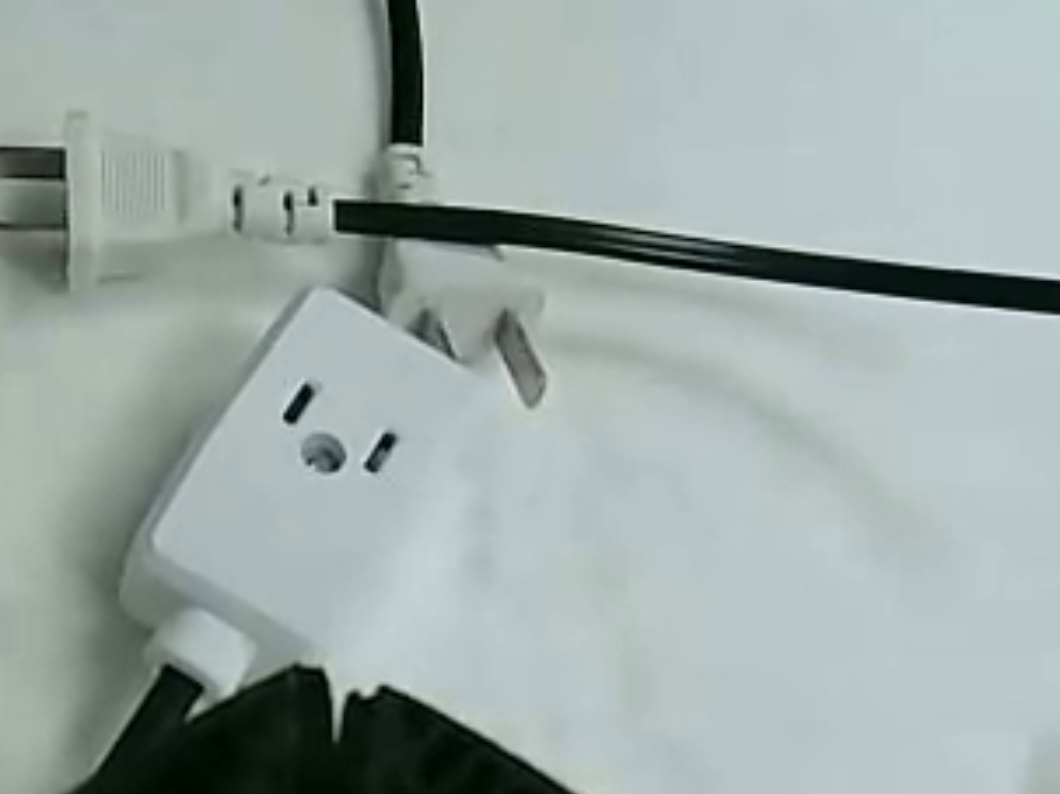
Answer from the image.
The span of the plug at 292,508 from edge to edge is 3.1cm.
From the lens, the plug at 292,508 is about 21.1cm away.
